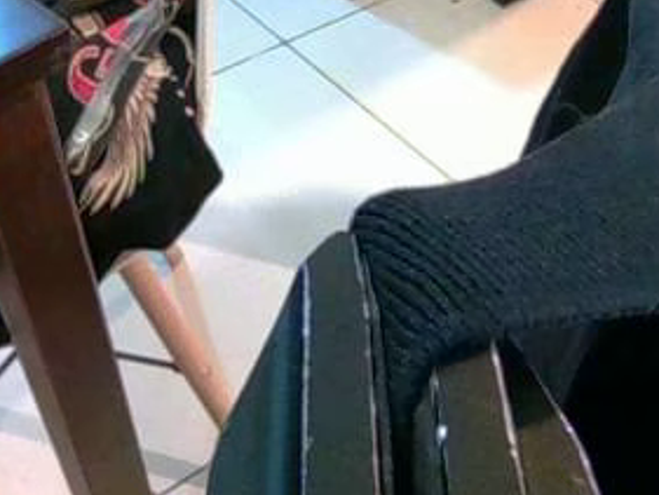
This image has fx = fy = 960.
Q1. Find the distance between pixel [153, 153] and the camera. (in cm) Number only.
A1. 64.1

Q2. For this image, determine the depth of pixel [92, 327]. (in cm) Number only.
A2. 54.1

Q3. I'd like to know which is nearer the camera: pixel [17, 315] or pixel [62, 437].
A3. pixel [17, 315]

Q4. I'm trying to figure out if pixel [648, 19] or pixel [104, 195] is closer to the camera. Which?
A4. pixel [648, 19]

